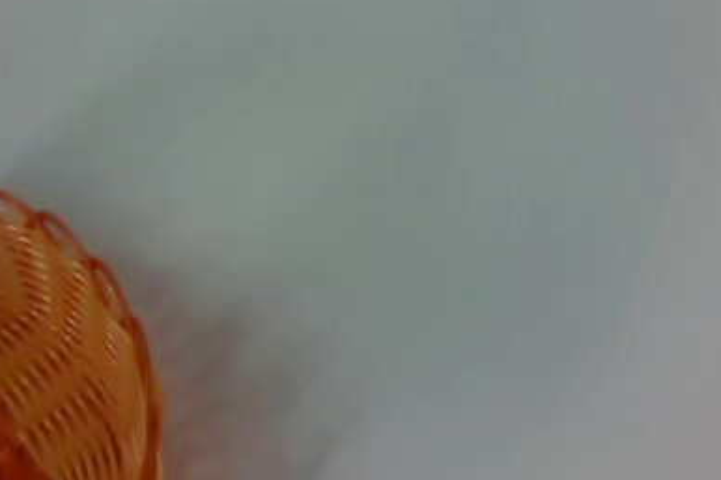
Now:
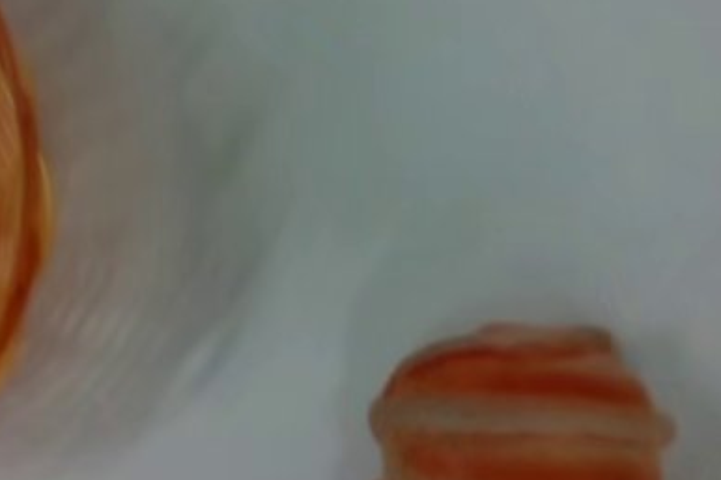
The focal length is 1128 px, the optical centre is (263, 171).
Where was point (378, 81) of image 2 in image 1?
[427, 426]
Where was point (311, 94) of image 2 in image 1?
[375, 431]
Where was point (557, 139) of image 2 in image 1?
out of view
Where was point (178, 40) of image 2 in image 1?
[281, 379]
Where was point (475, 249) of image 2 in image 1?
out of view
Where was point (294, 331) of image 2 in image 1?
out of view
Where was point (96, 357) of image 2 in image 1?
out of view
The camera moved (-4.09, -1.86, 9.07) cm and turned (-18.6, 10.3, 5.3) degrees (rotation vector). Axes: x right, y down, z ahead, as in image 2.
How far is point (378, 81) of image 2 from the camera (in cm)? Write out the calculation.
In image 1: (427, 426)
Lens distortion: small
With the camera's turn undone = (427, 426) rotated by (18.6, -10.3, -5.3) degrees = (226, 48)
Shift in x = 226 − 378 = -152 px
Pixels from centre = 226 − 263 = -37 px
Depth = (focal length × move right − pixels from centre × move ahead) ÷ shift = (1128 × (-4.09) − (-37) × 9.07) ÷ (-152) = (-4613.52 − (-335.59)) ÷ (-152) = -4277.93 ÷ (-152) = 28.1 cm
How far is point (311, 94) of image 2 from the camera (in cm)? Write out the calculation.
In image 1: (375, 431)
Lens distortion: small
With the camera's turn undone = (375, 431) rotated by (18.6, -10.3, -5.3) degrees = (176, 58)
Shift in x = 176 − 311 = -135 px
Pixels from centre = 176 − 263 = -87 px
Depth = (focal length × move right − pixels from centre × move ahead) ÷ shift = (1128 × (-4.09) − (-87) × 9.07) ÷ (-135) = (-4613.52 − (-789.09)) ÷ (-135) = -3824.43 ÷ (-135) = 28.3 cm
